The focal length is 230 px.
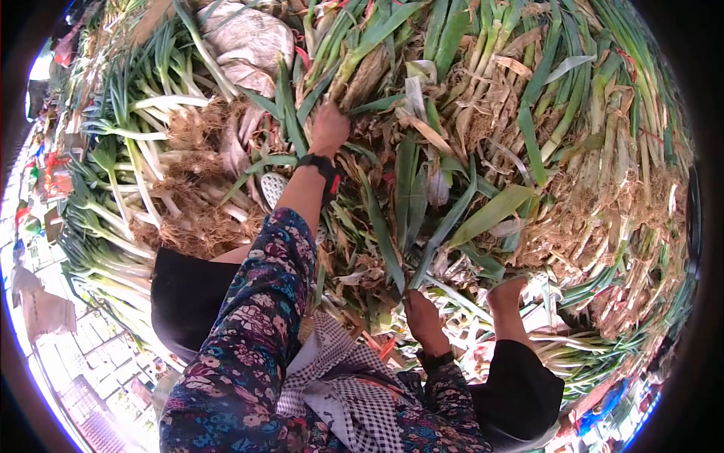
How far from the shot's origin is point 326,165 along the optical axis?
37.6cm

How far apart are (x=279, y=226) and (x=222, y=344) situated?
164 millimetres

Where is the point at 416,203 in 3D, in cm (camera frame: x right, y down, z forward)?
(13.2, -3.5, 46.6)

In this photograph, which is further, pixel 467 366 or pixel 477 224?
pixel 467 366

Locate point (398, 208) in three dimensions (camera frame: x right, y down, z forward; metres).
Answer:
(0.100, -0.028, 0.498)

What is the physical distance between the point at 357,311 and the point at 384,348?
0.16 metres

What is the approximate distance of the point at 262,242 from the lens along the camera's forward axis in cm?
27.2

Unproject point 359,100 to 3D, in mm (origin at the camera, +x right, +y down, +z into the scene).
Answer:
(17, -281, 491)

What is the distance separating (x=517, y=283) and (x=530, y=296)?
0.367ft

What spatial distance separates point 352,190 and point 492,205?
13.24 inches

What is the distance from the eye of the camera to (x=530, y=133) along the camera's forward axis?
0.35 m

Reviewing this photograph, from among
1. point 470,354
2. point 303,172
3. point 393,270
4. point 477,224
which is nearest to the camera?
point 303,172

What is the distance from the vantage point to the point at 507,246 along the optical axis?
0.39 meters

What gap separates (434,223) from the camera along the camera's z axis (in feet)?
1.74

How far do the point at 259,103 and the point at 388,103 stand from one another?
0.36 meters

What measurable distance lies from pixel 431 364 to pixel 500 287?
31.4cm

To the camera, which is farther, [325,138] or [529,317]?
[529,317]

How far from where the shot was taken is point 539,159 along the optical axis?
0.35 m

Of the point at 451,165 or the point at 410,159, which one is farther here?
the point at 410,159

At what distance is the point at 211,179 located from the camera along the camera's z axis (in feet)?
1.90

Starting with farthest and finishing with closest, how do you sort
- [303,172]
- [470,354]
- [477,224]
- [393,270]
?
1. [470,354]
2. [393,270]
3. [477,224]
4. [303,172]

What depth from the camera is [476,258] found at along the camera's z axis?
1.562ft

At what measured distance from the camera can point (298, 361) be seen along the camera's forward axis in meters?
0.34
